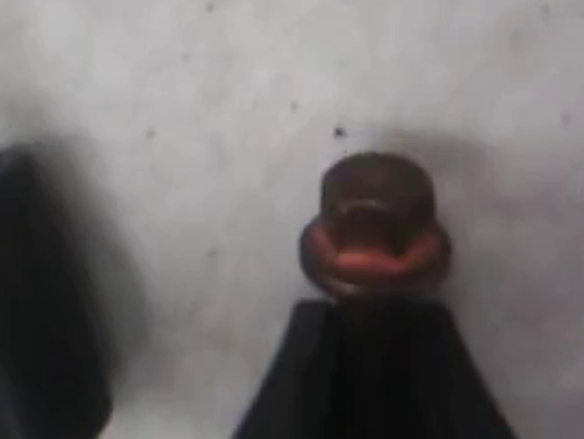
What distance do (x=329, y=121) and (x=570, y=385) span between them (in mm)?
52

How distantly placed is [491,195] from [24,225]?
0.062 meters

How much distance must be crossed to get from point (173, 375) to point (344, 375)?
0.128 feet

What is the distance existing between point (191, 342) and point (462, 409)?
0.052 m

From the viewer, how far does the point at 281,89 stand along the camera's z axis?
11.9 centimetres

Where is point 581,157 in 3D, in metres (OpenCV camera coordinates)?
(0.038, -0.008, 0.115)

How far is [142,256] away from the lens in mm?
133

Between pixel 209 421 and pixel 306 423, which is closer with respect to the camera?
pixel 306 423

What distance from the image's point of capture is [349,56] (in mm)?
115

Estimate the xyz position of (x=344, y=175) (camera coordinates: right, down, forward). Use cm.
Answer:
(0.6, -0.5, 10.4)

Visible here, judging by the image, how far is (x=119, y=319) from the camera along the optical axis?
138mm

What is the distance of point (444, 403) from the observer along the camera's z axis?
0.324 feet

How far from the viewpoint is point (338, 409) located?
0.112 m

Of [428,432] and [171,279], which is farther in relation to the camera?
[171,279]

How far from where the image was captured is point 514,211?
0.120 m

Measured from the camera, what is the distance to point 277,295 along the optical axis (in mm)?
133

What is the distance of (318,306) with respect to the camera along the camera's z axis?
120mm

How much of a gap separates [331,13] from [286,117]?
0.052 ft

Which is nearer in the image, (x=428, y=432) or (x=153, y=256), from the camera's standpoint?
(x=428, y=432)

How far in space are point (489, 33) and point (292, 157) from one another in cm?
3.2

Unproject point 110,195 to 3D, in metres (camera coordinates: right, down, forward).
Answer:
(-0.025, -0.004, 0.130)
